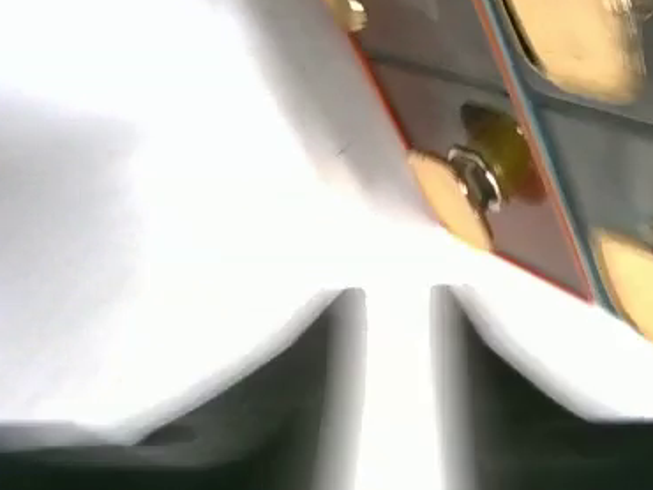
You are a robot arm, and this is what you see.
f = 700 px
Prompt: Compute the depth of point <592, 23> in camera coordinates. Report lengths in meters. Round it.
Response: 0.11

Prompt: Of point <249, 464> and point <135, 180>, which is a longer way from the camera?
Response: point <135, 180>

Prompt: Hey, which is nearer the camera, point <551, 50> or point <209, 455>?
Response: point <209, 455>

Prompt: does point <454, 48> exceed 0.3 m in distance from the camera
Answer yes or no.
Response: no

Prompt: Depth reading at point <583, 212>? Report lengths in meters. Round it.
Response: 0.18

